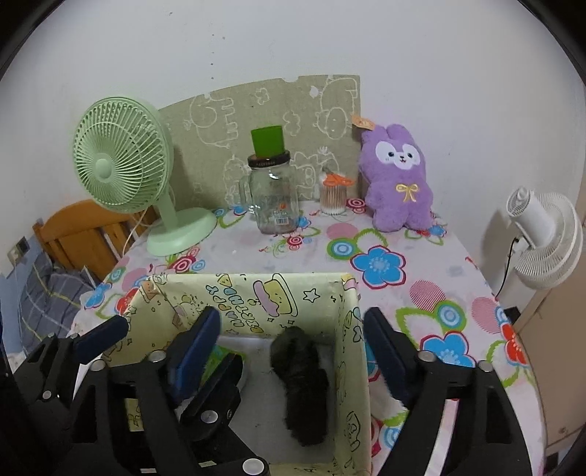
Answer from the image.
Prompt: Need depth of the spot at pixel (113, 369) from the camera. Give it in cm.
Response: About 6.1 cm

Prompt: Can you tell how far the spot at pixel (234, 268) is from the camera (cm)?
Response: About 34.7 cm

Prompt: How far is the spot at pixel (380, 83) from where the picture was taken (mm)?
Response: About 340 mm

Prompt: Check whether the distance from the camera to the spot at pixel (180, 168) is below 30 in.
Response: Yep

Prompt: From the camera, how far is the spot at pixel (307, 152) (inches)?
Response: About 17.7 in

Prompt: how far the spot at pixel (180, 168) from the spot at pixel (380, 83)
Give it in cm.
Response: About 49.6 cm

